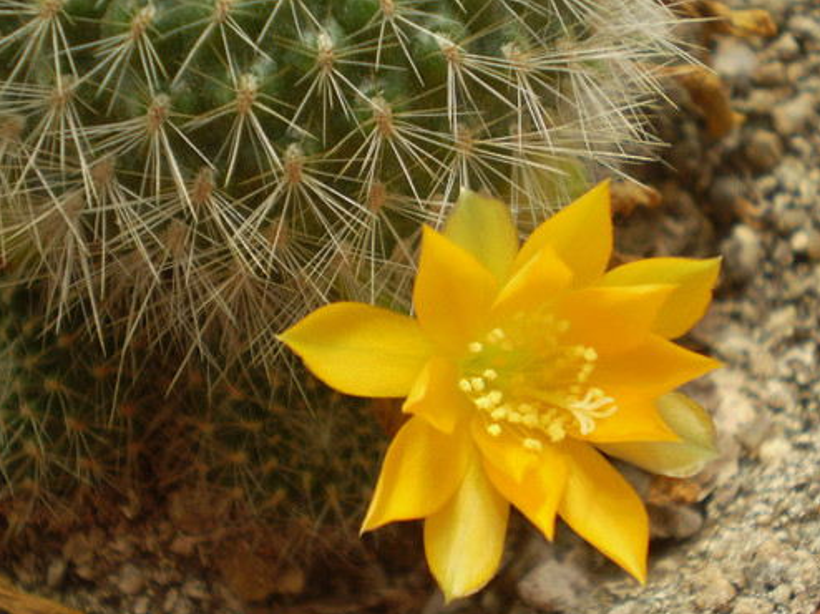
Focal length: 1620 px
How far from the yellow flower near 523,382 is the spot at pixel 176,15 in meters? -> approx. 0.038 meters
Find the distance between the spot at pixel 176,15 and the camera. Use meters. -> approx. 0.118 meters
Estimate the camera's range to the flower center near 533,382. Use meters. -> approx. 0.129 meters
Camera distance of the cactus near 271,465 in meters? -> approx. 0.141 meters
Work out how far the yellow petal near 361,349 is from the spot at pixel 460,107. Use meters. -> approx. 0.021 meters
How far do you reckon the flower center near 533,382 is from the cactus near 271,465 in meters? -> approx. 0.027 meters
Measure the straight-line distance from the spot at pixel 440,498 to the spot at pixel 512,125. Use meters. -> approx. 0.031 meters
